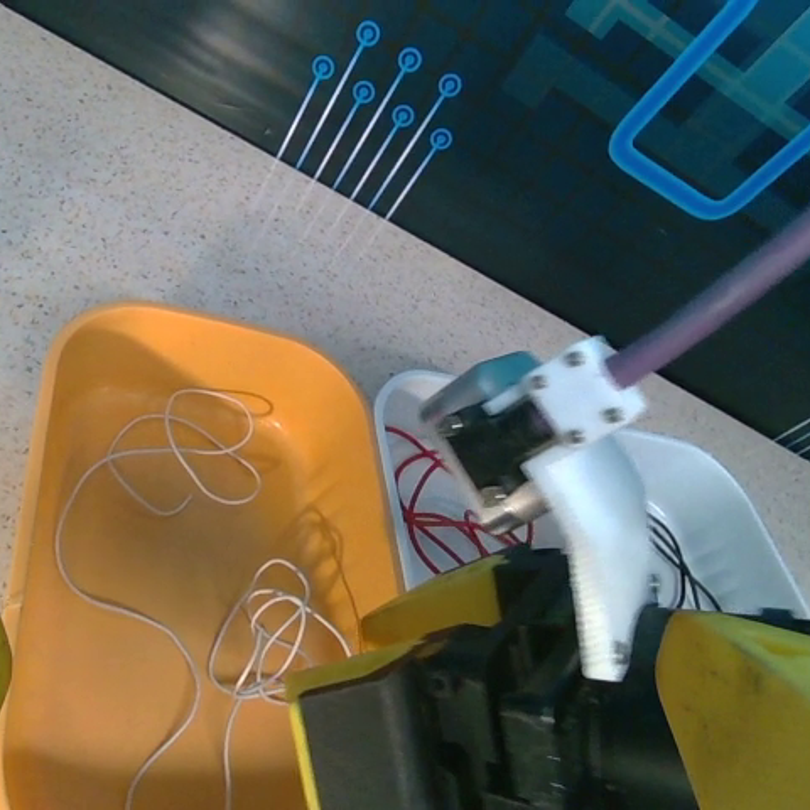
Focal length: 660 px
I need the approach-axis distance from the fingertips to the orange tray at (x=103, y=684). (in inches) No need to be exact.
About 5 inches
What planar nudge makes the fingers point straight at the orange tray (inches)? No need to be exact.
4 inches to the left; 6 inches down
